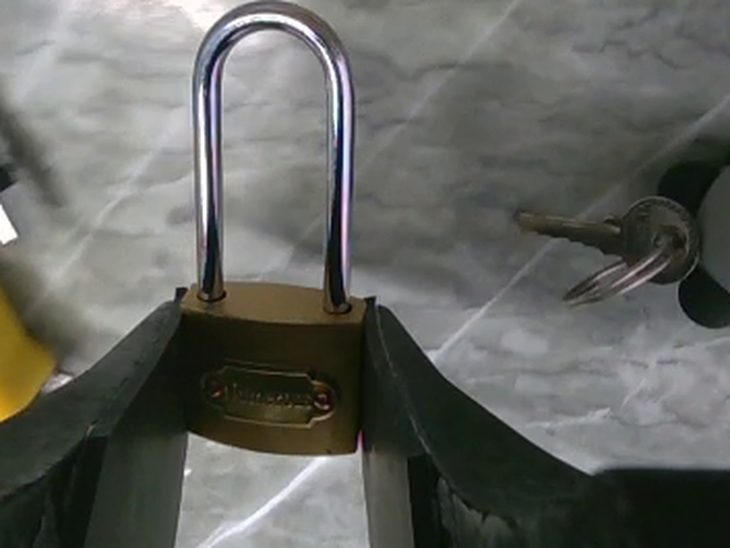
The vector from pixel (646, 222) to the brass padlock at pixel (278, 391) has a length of 7.1 cm.
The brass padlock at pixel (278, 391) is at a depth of 13.3 cm.
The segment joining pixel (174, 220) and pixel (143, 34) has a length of 4.1 cm.
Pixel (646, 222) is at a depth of 14.8 cm.
